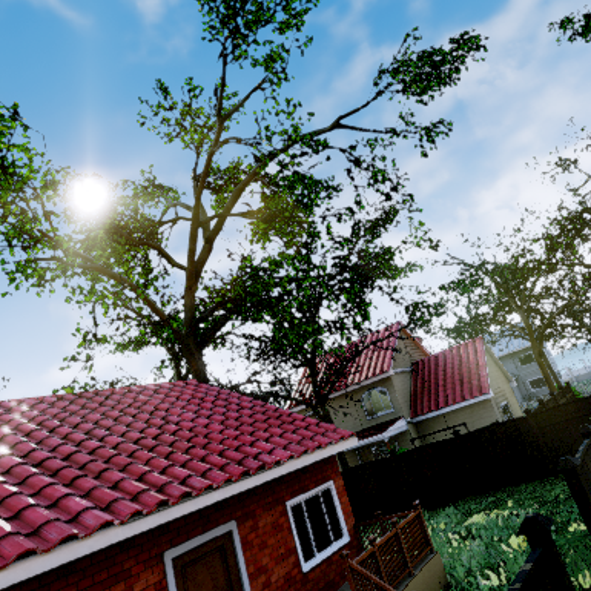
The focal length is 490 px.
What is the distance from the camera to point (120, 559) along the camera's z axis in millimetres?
8463

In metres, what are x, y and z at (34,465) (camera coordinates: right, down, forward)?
(-4.55, 2.91, 9.45)

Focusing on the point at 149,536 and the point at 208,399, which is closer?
the point at 149,536

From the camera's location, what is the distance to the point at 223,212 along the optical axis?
26.0 metres

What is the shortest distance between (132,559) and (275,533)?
11.4 feet

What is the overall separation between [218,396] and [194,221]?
11620mm

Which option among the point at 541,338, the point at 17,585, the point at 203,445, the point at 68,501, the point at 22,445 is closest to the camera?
the point at 17,585

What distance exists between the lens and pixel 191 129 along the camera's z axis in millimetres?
25262

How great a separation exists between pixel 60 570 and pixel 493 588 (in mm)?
8228

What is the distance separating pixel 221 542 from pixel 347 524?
168 inches

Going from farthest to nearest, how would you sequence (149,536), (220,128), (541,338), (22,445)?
(541,338) > (220,128) > (22,445) > (149,536)

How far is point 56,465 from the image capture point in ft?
30.7

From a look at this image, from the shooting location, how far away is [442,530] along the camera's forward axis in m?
16.5

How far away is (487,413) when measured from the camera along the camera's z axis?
28.8 metres

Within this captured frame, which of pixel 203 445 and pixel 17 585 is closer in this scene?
pixel 17 585

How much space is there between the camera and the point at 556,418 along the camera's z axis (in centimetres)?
1819

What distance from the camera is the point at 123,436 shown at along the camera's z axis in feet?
37.4

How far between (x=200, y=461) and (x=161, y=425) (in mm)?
2025

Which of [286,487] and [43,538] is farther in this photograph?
[286,487]

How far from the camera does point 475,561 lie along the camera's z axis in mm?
12424

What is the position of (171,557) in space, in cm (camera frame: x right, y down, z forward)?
(-205, 433, 909)

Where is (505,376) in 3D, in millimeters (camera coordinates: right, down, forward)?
(14483, 5361, 33636)

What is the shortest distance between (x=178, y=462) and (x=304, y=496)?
3.49 metres
